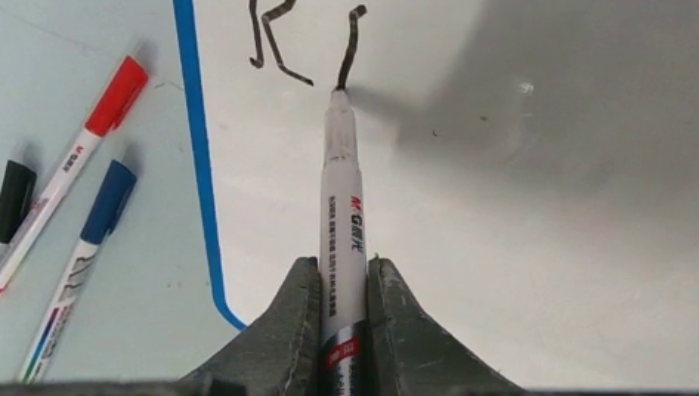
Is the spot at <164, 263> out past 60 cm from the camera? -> No
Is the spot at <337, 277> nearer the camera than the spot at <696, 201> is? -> Yes
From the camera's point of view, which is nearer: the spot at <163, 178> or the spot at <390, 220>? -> spot at <390, 220>
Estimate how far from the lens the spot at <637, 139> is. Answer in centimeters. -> 15.6
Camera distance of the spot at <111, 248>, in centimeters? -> 32.1
